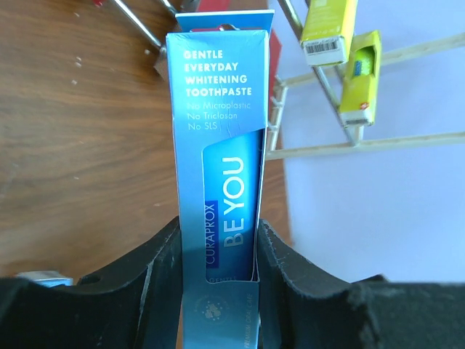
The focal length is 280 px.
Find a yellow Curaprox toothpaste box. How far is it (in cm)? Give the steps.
Position in the image: (328, 29)
Endpoints: (303, 29), (352, 35)
Span in pixels = √((352 - 303)² + (35 - 29)²) = 49 px
Physical span ≈ 4.7 cm
Depth = focal length × physical span / span in pixels = 280 × 4.7 / 49 = 26.9 cm
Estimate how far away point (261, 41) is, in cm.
10.2
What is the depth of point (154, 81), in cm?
36.7
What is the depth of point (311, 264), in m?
0.084
